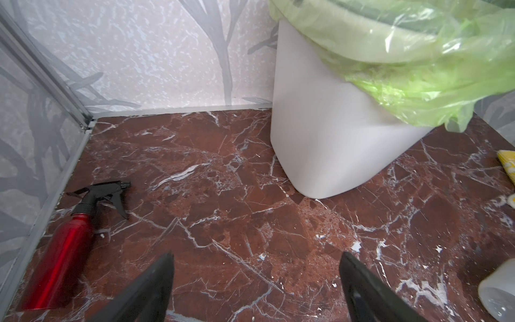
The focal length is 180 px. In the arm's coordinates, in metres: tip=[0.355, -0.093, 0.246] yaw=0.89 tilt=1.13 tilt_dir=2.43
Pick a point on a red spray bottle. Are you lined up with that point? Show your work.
Red spray bottle: pixel (49, 291)
Where the gripper would land if lowered straight down: (247, 295)
Gap right in the picture ~ -0.264 m
Gap up in the picture ~ 0.005 m
Picture right, in the arm's axes = (cos(yaw), sin(yaw)) = (cos(0.89), sin(0.89)) = (0.629, 0.777)
Picture up, in the arm's axes = (-sin(yaw), cos(yaw)) = (-0.777, 0.629)
Move = gap right * picture right + gap up * picture up = -0.264 * (0.629, 0.777) + 0.005 * (-0.777, 0.629) = (-0.170, -0.202) m
Target = tip + move = (0.355, -0.093) + (-0.170, -0.202) = (0.185, -0.295) m
Distance to move = sqrt((-0.170)**2 + (-0.202)**2) = 0.264 m
Lined up (within 0.02 m)? 0.264 >= 0.02, so no
